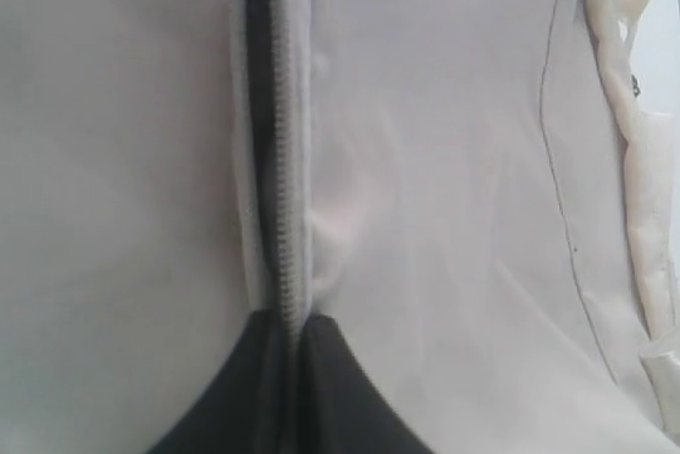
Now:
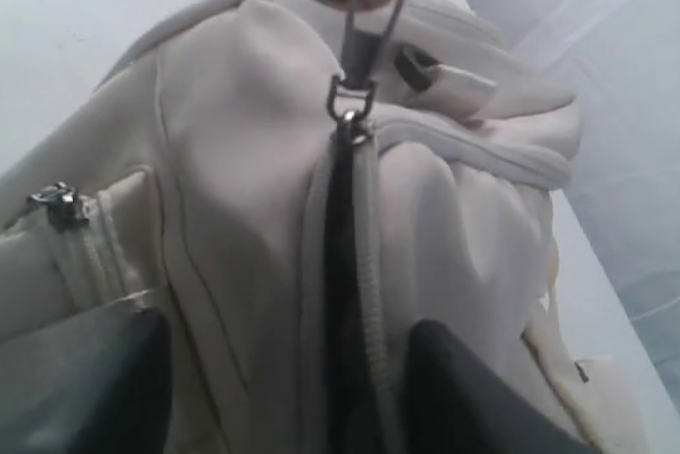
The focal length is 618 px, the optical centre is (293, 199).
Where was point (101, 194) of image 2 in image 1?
out of view
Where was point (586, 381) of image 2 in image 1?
[639, 95]
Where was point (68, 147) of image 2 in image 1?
out of view
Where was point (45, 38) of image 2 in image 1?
out of view
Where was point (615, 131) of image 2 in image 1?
out of view
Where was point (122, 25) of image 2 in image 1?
out of view
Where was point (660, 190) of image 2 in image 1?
out of view
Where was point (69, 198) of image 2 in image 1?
out of view
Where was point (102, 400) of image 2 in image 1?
on the gripper
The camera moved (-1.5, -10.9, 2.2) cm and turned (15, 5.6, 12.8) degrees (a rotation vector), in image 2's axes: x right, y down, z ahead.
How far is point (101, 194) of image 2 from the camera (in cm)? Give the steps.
In image 1: out of view, so can't triangulate
Depth by eye ≈ 15.5 cm
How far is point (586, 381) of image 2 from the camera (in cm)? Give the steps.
In image 1: (639, 95)
Lens distortion: small
Corrected for the turn = (639, 95) rotated by (-15, -5.6, -12.8) degrees = (545, 195)
Parallax in y = 195 − 381 = -186 px
Pixels from centre = 195 − 199 = -4 px
Depth = (focal length × move down − pixels from centre × move ahead) / parallax = (618 × (-10.9) − (-4) × 2.2) / (-186) = (-6736.2 − (-8.8)) / (-186) = -6727.4 / (-186) = 36.2 cm
